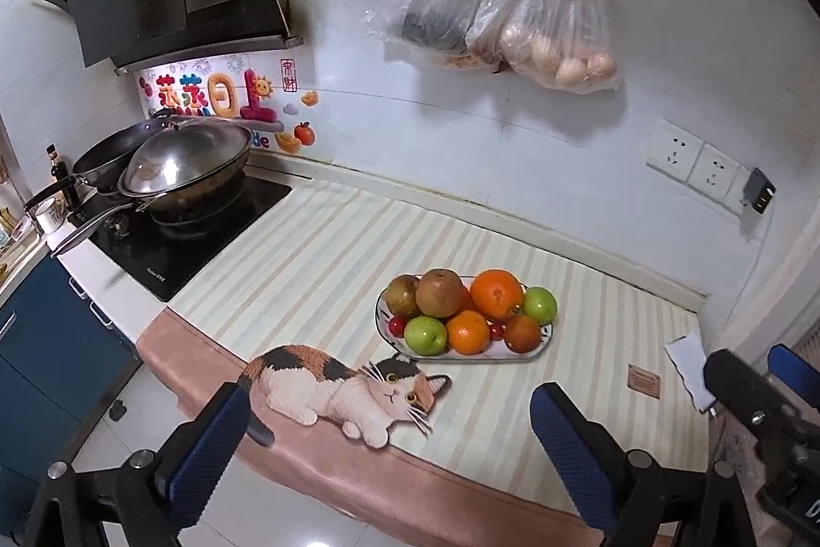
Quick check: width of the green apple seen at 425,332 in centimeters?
5.8 cm

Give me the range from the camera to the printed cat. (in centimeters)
46.5 cm

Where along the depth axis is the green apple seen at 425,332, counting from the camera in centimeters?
45.5 cm

